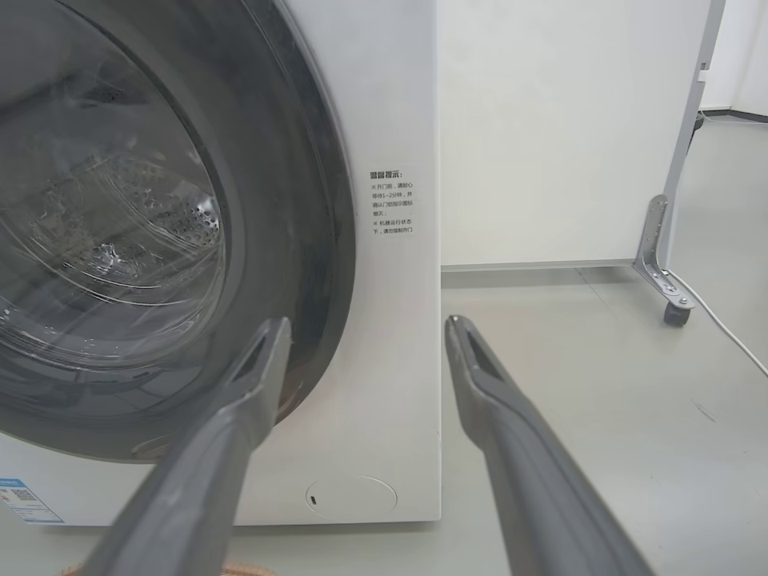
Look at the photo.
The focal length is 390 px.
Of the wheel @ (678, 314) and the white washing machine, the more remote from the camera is the wheel.
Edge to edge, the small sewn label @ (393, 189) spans 0.04 metres.
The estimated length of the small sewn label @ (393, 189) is 0.05 metres.
